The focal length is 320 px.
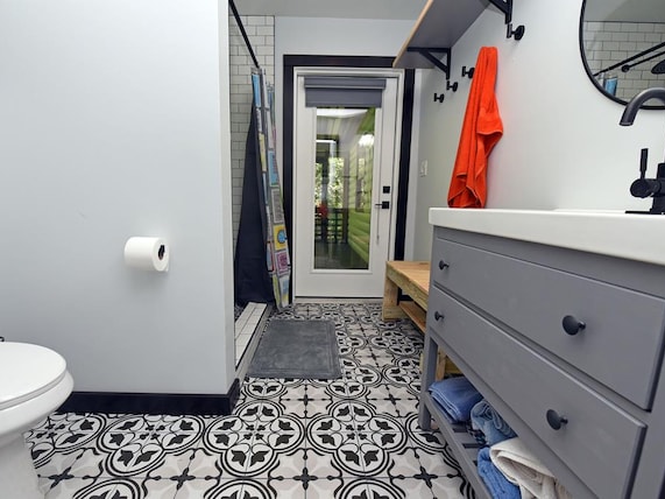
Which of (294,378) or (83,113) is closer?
(83,113)

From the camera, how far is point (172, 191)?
1126 mm

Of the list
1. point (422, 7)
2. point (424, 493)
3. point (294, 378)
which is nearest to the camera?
point (424, 493)

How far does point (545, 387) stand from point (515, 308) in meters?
0.16

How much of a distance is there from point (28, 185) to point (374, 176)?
2183mm

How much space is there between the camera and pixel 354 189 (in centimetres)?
273

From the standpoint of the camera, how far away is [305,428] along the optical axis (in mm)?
1224

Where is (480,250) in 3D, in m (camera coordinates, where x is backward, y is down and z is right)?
(-0.86, 0.00, 0.39)

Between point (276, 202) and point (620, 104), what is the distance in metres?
1.86

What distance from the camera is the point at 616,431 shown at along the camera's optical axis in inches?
19.2

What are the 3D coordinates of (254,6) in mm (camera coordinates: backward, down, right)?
(-2258, -1733, -562)

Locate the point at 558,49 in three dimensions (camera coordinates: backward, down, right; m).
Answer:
(-1.19, -0.72, 0.81)

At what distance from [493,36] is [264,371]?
1975mm

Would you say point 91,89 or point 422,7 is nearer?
point 91,89

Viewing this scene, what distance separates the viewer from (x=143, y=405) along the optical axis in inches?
48.8

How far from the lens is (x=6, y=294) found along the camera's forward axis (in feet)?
3.79

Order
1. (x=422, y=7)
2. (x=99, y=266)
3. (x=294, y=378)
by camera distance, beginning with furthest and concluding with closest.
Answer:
(x=422, y=7), (x=294, y=378), (x=99, y=266)

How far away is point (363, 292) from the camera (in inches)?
112

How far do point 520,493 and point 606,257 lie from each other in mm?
605

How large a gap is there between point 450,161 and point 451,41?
0.69m

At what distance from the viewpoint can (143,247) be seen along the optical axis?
1063mm

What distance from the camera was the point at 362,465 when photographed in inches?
42.1

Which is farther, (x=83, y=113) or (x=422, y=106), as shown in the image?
(x=422, y=106)
